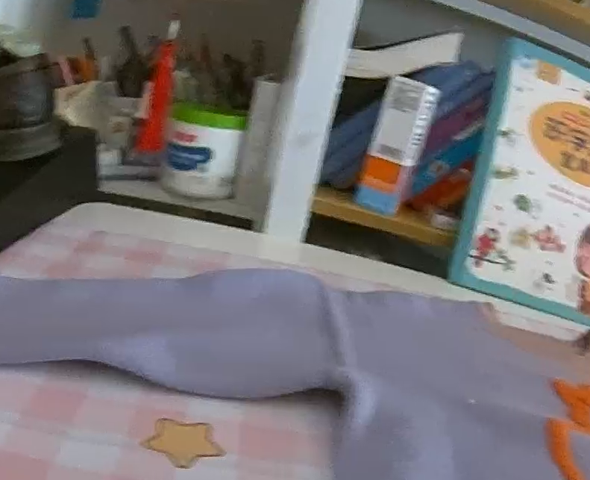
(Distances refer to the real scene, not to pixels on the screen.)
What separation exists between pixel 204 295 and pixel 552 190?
39.2 centimetres

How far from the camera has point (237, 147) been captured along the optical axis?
0.61 m

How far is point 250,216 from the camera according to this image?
63.1 cm

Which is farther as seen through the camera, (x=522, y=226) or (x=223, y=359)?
(x=522, y=226)

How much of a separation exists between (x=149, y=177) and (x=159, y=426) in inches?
17.74

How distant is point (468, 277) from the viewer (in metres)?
0.55

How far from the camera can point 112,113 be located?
2.233ft

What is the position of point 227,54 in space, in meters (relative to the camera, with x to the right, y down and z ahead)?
(-0.094, -0.267, 0.761)

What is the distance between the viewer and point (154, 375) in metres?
0.28

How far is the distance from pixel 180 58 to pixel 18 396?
1.885 ft

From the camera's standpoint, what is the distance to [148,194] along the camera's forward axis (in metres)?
0.62

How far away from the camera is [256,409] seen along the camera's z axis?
275 mm

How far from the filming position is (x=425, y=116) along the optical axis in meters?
0.55

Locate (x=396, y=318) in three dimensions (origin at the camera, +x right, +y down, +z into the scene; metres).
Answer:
(0.074, 0.056, 0.400)

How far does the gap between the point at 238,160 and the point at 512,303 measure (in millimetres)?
333

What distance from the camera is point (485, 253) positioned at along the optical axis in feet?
1.81

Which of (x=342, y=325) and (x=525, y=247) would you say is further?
(x=525, y=247)

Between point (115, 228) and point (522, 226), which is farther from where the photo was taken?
point (522, 226)

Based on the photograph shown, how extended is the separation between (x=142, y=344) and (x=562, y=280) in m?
0.45

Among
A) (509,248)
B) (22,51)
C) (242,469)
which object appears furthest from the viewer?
(509,248)

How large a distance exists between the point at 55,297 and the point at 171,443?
147 mm

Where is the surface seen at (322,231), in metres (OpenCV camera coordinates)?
(0.030, -0.009, 0.622)

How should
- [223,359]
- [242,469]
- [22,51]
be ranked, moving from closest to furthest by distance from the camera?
[242,469] → [223,359] → [22,51]
